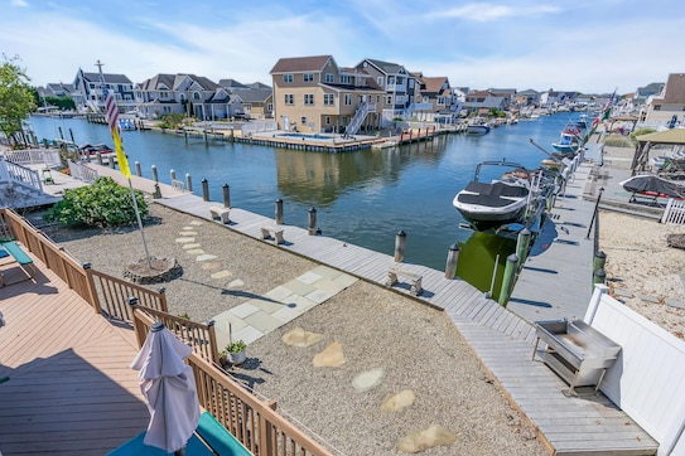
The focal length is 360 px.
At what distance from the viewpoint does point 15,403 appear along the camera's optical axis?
528 cm

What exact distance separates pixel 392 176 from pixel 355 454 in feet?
100

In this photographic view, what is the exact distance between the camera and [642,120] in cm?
7157

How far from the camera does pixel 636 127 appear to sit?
57.8 metres

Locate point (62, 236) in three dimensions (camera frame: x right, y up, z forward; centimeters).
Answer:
(-1177, -35, 1478)

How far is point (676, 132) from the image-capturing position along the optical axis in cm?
2501

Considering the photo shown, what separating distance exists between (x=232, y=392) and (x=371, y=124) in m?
58.2

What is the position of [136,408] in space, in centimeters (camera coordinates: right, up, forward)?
(-316, -278, 533)

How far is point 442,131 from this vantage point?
63.2 metres

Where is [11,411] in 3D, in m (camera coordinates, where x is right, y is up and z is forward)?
(-4.95, -2.75, 5.14)

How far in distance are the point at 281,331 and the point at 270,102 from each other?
218ft

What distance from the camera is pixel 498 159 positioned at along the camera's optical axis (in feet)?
154

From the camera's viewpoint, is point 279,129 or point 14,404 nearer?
point 14,404

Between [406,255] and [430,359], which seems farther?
[406,255]

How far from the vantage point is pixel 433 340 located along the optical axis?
8.89 m

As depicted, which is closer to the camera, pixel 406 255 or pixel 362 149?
pixel 406 255

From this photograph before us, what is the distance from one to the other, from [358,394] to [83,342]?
17.9ft

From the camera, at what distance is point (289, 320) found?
9541 millimetres

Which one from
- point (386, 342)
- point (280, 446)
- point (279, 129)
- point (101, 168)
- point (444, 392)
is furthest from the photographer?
point (279, 129)

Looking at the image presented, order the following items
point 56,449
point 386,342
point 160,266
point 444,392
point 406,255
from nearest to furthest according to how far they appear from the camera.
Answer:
point 56,449 → point 444,392 → point 386,342 → point 160,266 → point 406,255

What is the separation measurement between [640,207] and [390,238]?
46.0 ft

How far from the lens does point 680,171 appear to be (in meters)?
28.6

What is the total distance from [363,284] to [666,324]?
335 inches
